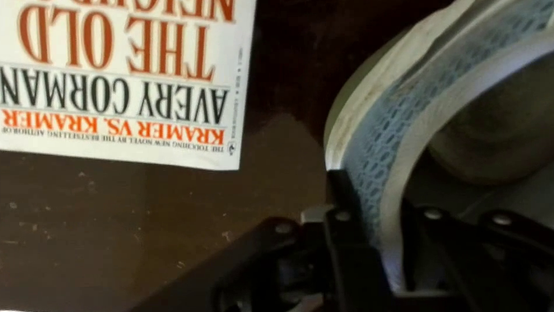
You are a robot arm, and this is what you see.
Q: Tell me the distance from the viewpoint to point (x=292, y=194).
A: about 25 cm
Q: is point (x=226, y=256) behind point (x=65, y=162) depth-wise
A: no
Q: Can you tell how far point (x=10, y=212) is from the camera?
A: about 24 cm
